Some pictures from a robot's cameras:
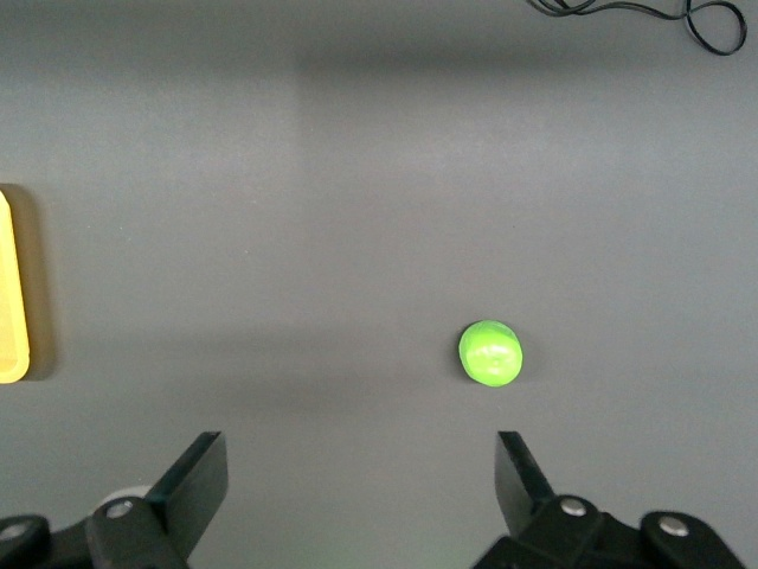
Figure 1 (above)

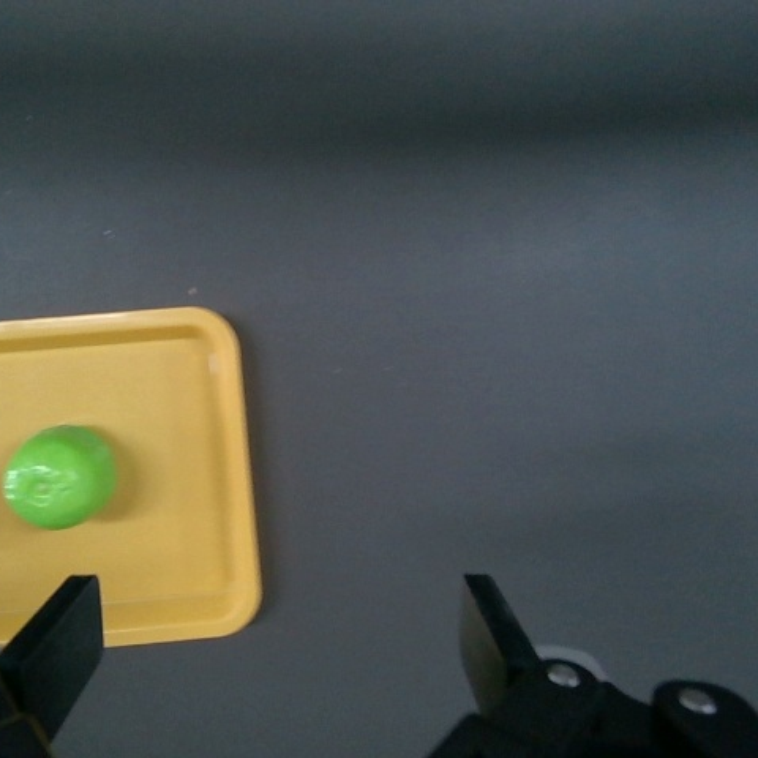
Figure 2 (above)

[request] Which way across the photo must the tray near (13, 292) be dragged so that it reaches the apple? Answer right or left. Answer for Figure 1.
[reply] Right.
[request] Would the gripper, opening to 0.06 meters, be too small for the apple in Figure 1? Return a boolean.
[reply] True
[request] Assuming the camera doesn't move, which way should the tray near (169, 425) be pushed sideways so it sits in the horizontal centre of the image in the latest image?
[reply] Right.
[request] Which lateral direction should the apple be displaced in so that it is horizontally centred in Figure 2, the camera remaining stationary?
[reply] Right.
